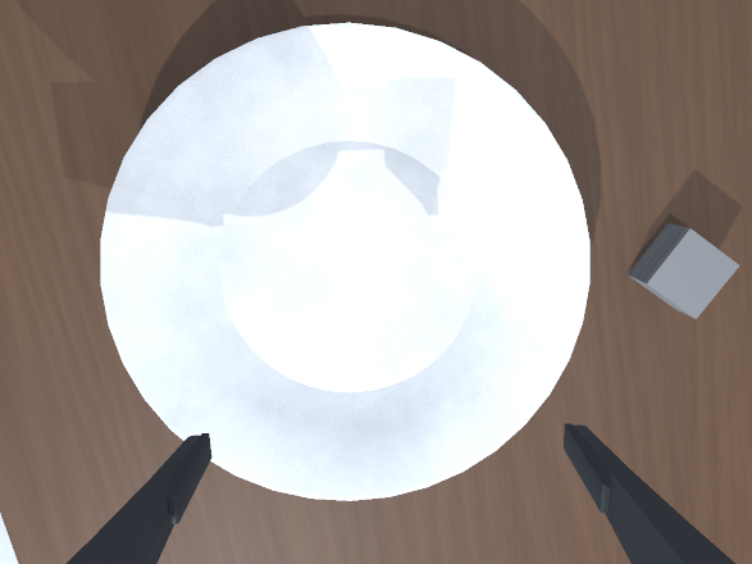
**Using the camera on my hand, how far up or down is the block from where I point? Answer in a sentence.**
On the wrist cam picture, the block is away from where the fingers aim, vertically, by 0.7 centimetres up.

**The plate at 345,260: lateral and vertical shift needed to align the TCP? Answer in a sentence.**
Centering the claw on the plate means moving it 1.8 centimetres left and 0.9 centimetres up.

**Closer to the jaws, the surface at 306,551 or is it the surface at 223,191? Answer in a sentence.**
Relative to the fingertips, the closer of the surface at 306,551 and the surface at 223,191 is the surface at 223,191.

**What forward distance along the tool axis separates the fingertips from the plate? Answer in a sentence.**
Looking down the gripper's axis, the fingertips are behind the plate by 13.7 centimetres.

